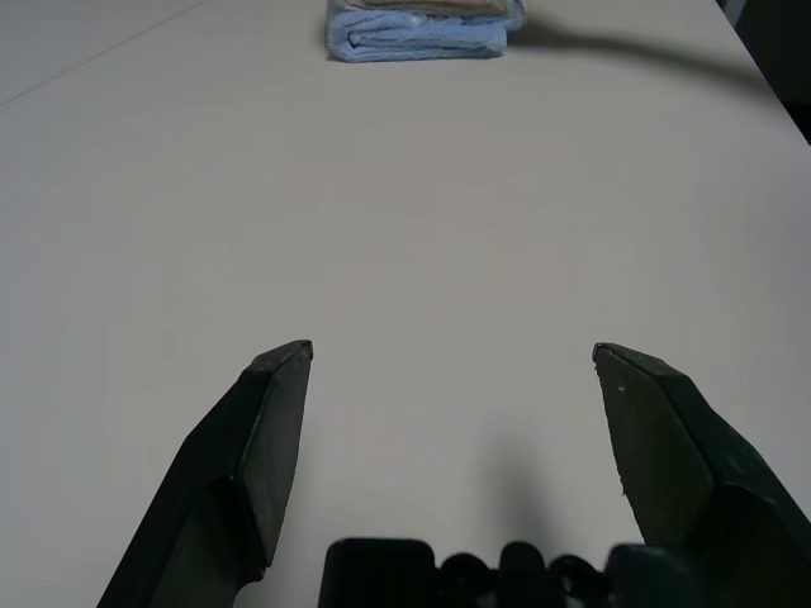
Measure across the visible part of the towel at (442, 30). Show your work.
True size ≈ 16.8 cm
Endpoints: (327, 31), (509, 30)
Apparent size = √((509 - 327)² + (31 - 30)²) = 182 px
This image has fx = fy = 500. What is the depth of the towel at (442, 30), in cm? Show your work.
Distance from the camera = focal length × true size / apparent size = 500 × 16.8 / 182 = 46.2 cm
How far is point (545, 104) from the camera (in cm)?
37.7
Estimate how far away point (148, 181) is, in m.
0.315
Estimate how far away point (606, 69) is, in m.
0.429
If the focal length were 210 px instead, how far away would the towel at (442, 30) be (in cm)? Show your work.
Distance from the camera = focal length × true size / apparent size = 210 × 16.8 / 182 = 19.4 cm
